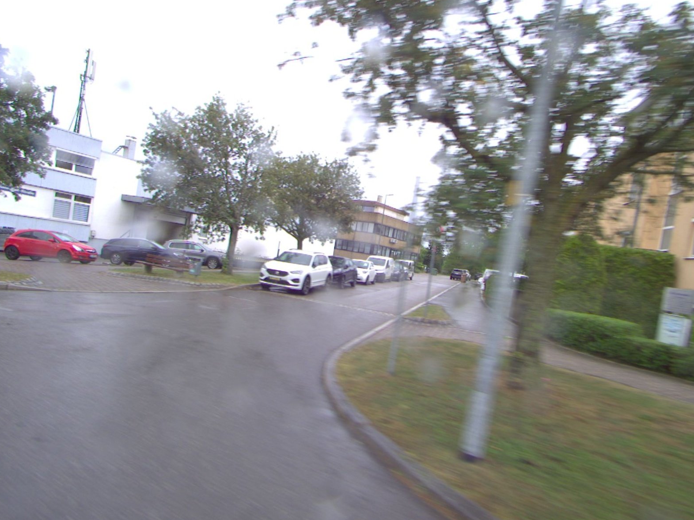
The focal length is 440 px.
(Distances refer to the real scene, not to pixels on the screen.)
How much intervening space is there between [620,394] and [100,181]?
3555 cm

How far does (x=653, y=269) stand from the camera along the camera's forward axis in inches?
580

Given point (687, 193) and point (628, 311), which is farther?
point (628, 311)

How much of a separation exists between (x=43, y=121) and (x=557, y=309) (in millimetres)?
17044

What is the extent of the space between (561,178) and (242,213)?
1614cm

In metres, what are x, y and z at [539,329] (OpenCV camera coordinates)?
(2.35, 0.82, 5.30)

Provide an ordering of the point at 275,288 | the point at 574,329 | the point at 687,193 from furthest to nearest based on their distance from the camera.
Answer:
the point at 275,288, the point at 574,329, the point at 687,193

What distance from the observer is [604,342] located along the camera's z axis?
1017 cm

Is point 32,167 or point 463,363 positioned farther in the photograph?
point 32,167

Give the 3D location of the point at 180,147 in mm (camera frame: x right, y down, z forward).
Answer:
(-6702, -4378, 17742)

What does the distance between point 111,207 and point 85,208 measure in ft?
5.77

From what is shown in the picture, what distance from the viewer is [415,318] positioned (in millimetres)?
12972

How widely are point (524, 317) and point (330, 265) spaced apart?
48.3ft

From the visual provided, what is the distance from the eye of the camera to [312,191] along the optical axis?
23.9m

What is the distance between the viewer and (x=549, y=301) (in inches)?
209

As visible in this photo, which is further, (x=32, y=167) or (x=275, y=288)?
(x=275, y=288)

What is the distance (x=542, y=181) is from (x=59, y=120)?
589 inches

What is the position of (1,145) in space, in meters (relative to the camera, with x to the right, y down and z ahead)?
(-9.44, -3.01, 12.03)

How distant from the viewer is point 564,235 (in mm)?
5411

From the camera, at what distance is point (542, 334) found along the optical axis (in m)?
5.32

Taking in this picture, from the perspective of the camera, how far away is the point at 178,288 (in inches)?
555

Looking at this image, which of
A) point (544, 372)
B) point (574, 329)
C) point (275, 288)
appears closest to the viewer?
point (544, 372)

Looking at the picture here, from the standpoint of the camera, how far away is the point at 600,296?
1355 centimetres
